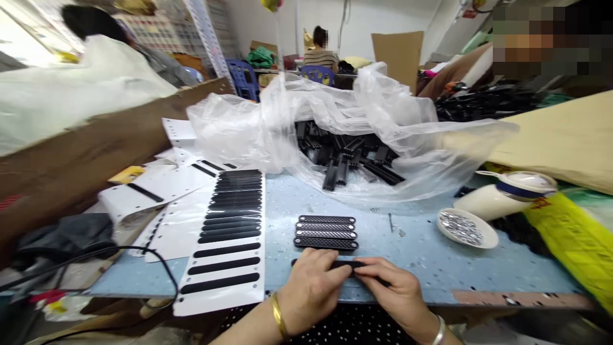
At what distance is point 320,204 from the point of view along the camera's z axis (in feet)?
1.396

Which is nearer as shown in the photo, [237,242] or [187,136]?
[237,242]

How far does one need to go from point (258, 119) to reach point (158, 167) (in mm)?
393

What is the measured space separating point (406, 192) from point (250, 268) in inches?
17.49

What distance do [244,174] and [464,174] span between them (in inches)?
25.68

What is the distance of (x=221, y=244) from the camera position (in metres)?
0.332

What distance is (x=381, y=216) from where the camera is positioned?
0.405 meters

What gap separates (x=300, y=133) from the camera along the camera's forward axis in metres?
0.617

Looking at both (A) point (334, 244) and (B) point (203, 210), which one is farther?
(B) point (203, 210)

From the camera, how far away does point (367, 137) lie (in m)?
0.617

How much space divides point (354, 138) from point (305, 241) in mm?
531

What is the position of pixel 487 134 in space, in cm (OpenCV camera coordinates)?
(35.7, -10.0, 30.5)

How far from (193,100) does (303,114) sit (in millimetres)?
519

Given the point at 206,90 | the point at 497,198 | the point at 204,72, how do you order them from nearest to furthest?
the point at 497,198 → the point at 206,90 → the point at 204,72

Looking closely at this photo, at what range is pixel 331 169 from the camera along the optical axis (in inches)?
18.72

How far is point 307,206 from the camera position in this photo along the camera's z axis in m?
0.419

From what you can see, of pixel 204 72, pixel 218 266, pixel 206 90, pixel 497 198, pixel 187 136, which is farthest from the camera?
pixel 204 72

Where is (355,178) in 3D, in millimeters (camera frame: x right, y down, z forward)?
(144, 34, 506)

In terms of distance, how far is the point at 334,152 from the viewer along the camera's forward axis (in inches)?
22.44

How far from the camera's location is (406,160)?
18.22 inches

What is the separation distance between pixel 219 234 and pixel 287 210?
0.168 meters

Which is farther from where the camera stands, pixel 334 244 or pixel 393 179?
pixel 393 179

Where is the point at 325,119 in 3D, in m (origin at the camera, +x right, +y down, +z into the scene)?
(0.045, -0.236, 0.517)
